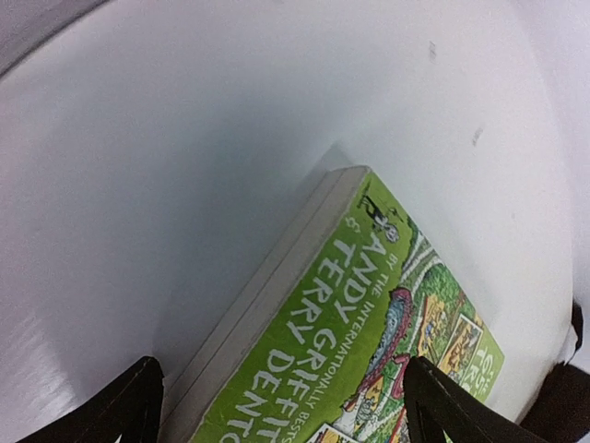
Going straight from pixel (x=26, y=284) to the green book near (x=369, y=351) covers 11.8 cm.
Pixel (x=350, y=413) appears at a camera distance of 9.9 cm.
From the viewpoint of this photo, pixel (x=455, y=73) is 16.2 cm away.
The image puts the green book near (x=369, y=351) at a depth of 10.2 cm.
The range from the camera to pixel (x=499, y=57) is 19.5 cm.
